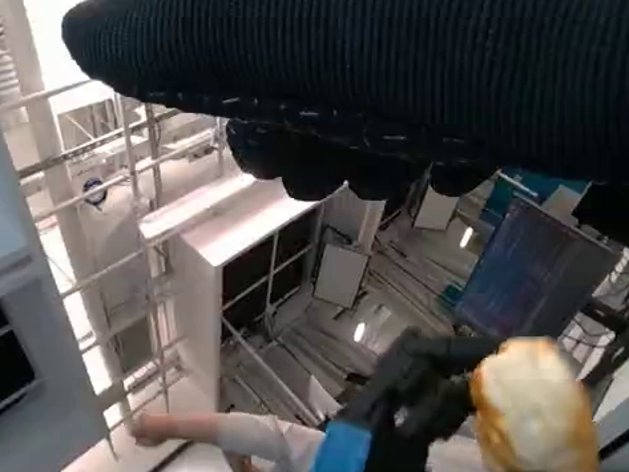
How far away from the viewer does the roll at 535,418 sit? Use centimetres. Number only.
25.7

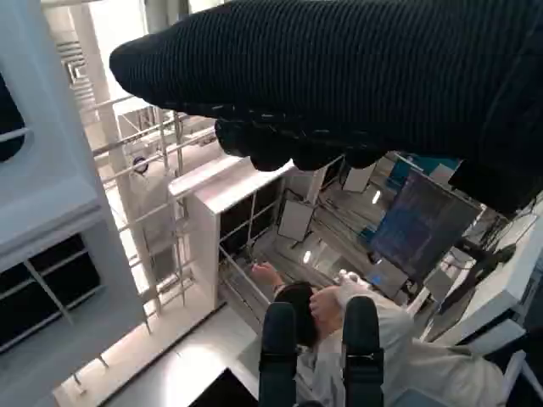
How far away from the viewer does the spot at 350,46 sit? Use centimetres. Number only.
6.1

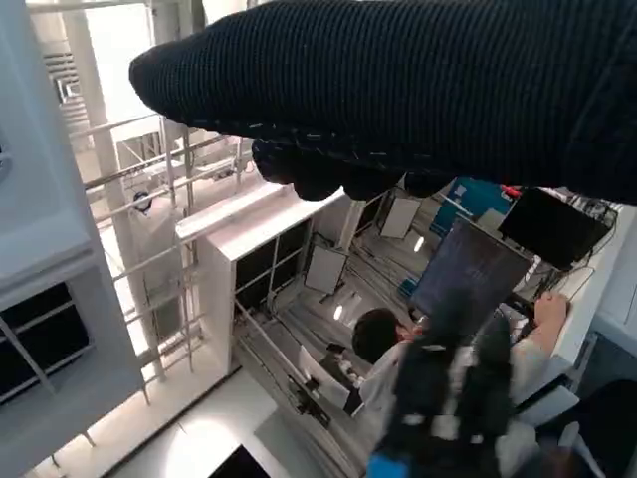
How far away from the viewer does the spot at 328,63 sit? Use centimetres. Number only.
6.4

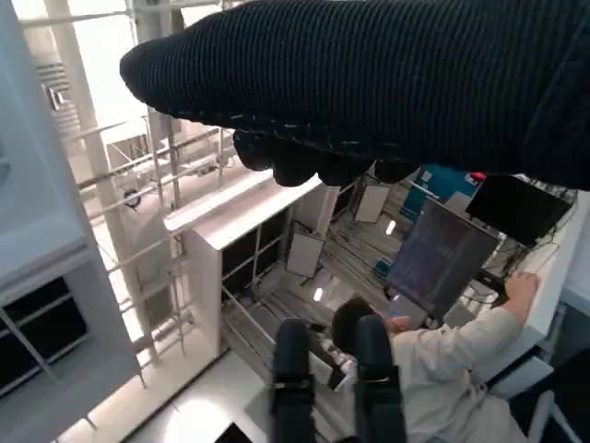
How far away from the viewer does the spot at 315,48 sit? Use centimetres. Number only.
7.0

